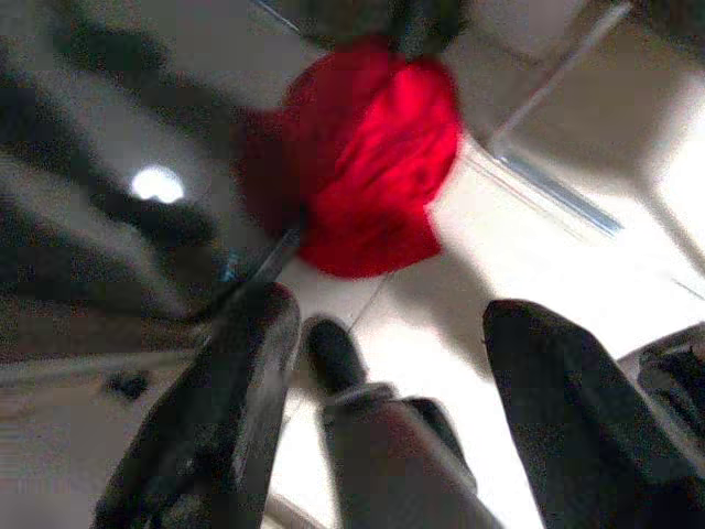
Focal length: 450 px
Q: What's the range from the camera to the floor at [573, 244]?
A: 67.9 cm
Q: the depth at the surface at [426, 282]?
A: 66.9 cm
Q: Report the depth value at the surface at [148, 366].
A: 37.1 cm
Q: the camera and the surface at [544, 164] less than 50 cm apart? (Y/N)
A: N
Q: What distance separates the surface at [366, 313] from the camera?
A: 66.6 cm
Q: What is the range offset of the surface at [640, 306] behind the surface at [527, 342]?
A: 59.0 cm
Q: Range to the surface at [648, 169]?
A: 69.2 cm
